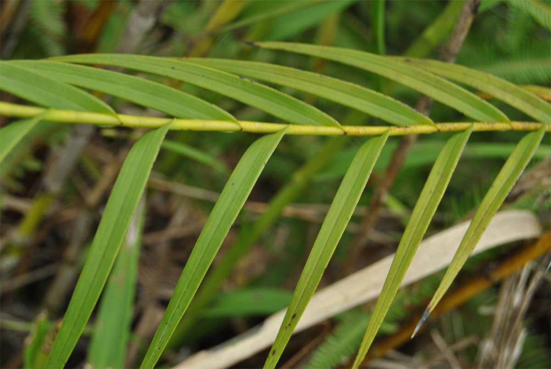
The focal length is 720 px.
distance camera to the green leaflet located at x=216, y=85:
25 centimetres
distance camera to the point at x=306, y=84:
26 centimetres
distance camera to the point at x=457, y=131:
27 centimetres
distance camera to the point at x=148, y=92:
23 centimetres
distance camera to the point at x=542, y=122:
27 centimetres
